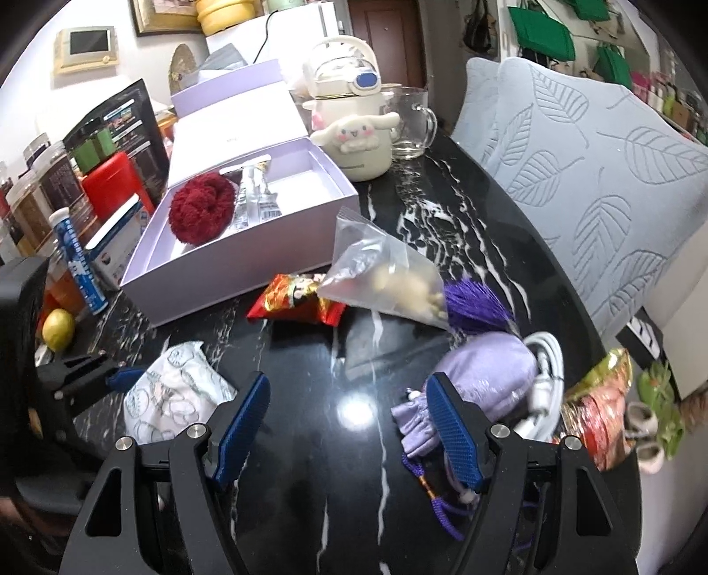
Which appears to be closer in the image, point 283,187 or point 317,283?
point 317,283

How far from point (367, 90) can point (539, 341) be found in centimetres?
28.6

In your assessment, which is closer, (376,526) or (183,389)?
(376,526)

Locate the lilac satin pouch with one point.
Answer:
[486,367]

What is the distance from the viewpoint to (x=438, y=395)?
0.10 meters

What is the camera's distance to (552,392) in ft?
0.31

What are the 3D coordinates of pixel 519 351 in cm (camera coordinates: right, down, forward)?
(7.7, 2.2, 10.4)

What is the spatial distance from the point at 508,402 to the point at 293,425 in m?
0.12

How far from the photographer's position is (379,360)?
6.75 inches

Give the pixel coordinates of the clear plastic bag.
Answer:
[380, 274]

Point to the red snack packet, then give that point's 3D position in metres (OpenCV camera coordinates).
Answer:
[296,301], at (-0.033, 0.000, 0.175)

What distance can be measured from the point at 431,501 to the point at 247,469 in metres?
0.11

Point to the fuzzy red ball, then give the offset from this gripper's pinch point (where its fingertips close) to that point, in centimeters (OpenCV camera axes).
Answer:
(202,212), offset (-16.0, -13.4, 12.6)

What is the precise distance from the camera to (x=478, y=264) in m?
0.21

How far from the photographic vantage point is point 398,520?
0.11 metres

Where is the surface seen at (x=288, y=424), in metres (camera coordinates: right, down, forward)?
(-0.036, 0.074, 0.151)

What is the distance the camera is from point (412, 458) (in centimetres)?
12.7

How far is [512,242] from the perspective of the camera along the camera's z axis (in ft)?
0.74

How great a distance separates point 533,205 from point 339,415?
406 mm

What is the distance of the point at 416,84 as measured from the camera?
2.75 m

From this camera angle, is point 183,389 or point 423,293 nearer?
point 183,389
